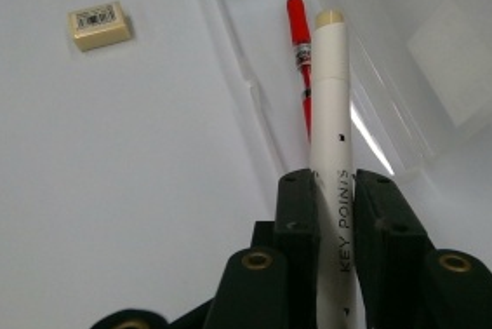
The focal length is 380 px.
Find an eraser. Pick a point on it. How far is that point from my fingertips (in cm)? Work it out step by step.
Where the fingertips would meet: pixel (324, 194), depth ≈ 11.2 cm
Eraser: pixel (96, 23), depth ≈ 23.3 cm
Forward = object depth - fingertip depth = 23.3 - 11.2 = 12.1 cm
Right of the fingertips ≈ -13.2 cm
Down from the fingertips ≈ -9.8 cm
Total distance = √(forward² + right² + down²) = √(12.1² + (-13.2)² + (-9.8)²) = 20.4 cm
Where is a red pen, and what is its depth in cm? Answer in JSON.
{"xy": [296, 9], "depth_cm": 24.3}
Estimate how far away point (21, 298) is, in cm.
17.8
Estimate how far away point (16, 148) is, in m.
0.210
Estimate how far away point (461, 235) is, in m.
0.196
